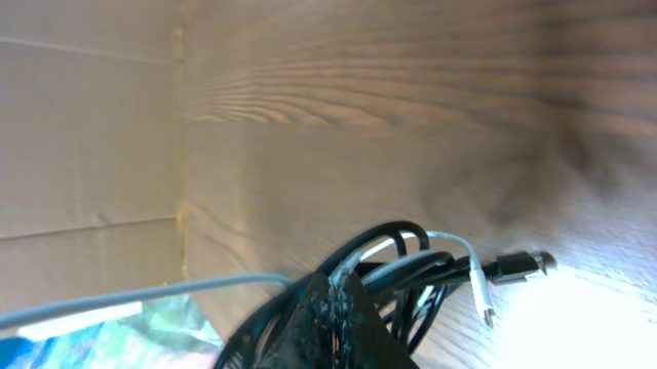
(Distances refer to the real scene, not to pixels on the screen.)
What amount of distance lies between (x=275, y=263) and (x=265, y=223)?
0.199ft

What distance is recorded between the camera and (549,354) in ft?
0.670

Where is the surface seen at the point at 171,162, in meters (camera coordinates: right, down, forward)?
(-0.384, -0.051, 0.832)

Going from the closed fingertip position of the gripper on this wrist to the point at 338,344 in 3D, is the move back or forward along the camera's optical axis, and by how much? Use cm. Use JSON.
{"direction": "back", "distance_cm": 3.2}

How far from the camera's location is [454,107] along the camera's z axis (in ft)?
0.805

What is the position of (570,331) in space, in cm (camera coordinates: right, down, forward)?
(14.5, 8.8, 19.5)

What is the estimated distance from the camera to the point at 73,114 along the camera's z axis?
2.312 feet

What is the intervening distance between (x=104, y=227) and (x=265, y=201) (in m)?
0.517

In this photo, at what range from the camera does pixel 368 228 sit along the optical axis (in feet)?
1.065

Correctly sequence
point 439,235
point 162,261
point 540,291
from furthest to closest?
1. point 162,261
2. point 439,235
3. point 540,291

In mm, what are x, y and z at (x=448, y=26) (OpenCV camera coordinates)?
(91, -116, 245)

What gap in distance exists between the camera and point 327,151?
36.6 cm

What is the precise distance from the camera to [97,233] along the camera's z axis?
0.765 meters

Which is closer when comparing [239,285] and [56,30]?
[239,285]

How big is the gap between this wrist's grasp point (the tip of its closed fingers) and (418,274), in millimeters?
50

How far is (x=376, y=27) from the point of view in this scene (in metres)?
0.301

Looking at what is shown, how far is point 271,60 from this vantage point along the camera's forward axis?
0.453 metres

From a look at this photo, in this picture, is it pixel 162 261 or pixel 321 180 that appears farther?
pixel 162 261

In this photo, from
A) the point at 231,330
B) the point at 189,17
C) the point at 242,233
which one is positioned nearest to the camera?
the point at 242,233

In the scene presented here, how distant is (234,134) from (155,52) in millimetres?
391

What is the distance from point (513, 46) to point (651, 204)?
0.116m

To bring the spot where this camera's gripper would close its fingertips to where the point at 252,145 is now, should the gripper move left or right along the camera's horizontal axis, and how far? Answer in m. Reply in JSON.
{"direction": "left", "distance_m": 0.113}

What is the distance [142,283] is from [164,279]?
5.3cm

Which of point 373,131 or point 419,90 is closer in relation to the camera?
point 419,90

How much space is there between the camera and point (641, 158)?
167mm

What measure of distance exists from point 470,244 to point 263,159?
326 mm

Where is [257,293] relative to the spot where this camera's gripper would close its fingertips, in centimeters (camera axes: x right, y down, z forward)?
(-10.9, 14.2, 43.6)
